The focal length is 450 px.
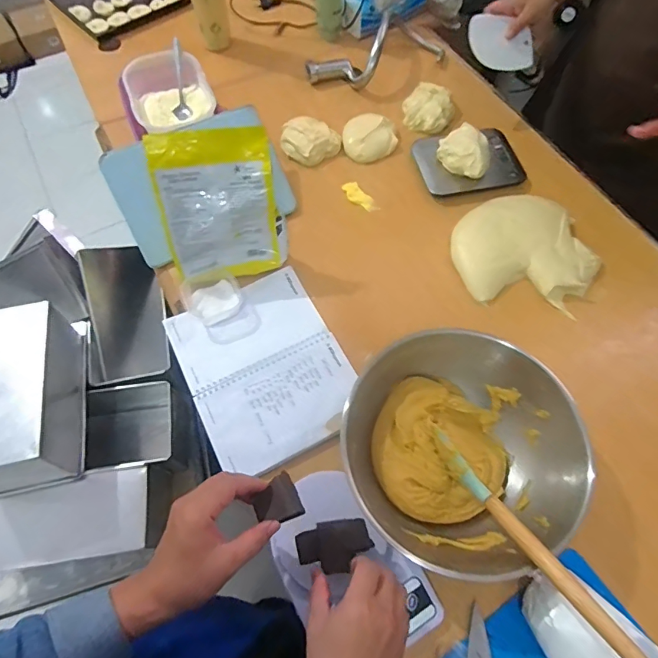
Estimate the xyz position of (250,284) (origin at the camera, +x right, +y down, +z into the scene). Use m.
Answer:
(-0.119, -0.068, 0.694)

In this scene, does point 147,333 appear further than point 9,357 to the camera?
Yes

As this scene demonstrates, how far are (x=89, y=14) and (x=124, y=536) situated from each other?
3.557 feet

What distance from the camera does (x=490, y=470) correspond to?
542 mm

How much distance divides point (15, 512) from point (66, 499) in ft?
0.229

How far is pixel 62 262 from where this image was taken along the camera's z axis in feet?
2.518

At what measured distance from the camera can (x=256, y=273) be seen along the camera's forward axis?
696mm

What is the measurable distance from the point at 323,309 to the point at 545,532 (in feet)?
1.309

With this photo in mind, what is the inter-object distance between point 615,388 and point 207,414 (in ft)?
1.884

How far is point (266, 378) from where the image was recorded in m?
0.624

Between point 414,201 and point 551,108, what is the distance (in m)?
0.449

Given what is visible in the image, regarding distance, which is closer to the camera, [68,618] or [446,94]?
[68,618]

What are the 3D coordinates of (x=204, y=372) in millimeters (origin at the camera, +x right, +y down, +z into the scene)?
(-173, 61, 632)

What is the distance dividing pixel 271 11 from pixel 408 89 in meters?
0.389

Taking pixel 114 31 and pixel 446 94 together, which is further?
pixel 114 31

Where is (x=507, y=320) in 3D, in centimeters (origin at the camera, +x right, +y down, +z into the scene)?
(28.2, -1.3, 71.8)

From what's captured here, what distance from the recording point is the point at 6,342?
64.5 cm

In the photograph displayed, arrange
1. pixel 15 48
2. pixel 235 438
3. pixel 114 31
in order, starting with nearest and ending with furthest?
pixel 235 438, pixel 114 31, pixel 15 48

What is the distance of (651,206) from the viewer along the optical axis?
86.2cm

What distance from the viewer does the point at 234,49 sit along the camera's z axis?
98.5 centimetres

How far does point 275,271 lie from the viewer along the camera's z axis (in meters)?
0.699

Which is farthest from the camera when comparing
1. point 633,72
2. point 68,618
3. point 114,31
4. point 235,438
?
point 114,31

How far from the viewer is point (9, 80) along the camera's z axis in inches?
81.26
